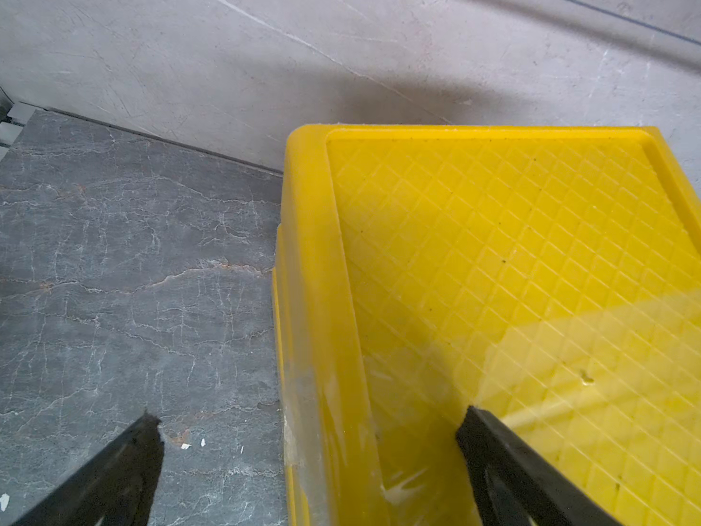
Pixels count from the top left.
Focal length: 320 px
Work out which of the spot at pixel x=610, y=428 and the spot at pixel x=547, y=105 is closer to the camera.
a. the spot at pixel x=547, y=105 b. the spot at pixel x=610, y=428
b
Work out which of the spot at pixel x=227, y=330 and the spot at pixel x=603, y=47 is closer to the camera.
a. the spot at pixel x=603, y=47 b. the spot at pixel x=227, y=330
a
Work out which of the spot at pixel x=342, y=507 and the spot at pixel x=691, y=20 is closer to the camera.
a. the spot at pixel x=691, y=20 b. the spot at pixel x=342, y=507
b
Work out how far the spot at pixel x=683, y=50 is from the camera's viewpoint.
a. 84.9 cm b. 23.6 cm c. 36.1 cm d. 55.4 cm
b
Based on this photo, what's the distance between the spot at pixel x=691, y=20 and the spot at pixel x=227, y=330?
a. 19.6 cm b. 39.1 cm
b
How far is the spot at pixel x=342, y=507 located from the spot at pixel x=547, y=105?
a. 31.4 cm b. 55.2 cm
a
In the actual world, the spot at pixel x=603, y=47 is how far from the spot at pixel x=683, y=50?
a. 1.3 cm b. 0.7 cm c. 2.5 cm d. 4.8 cm
d
